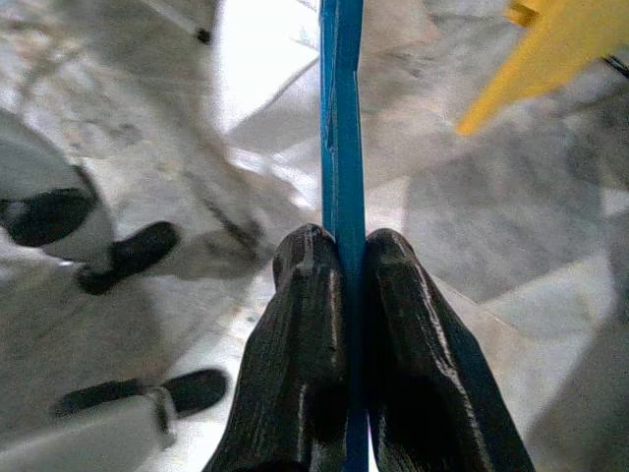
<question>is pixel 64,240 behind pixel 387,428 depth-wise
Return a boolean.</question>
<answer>true</answer>
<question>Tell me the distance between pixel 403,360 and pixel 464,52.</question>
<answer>about 104.6cm</answer>
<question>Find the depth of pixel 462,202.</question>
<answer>about 84.0cm</answer>
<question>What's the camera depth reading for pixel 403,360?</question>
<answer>about 6.0cm</answer>
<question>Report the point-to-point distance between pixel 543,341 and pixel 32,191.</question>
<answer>about 85.3cm</answer>
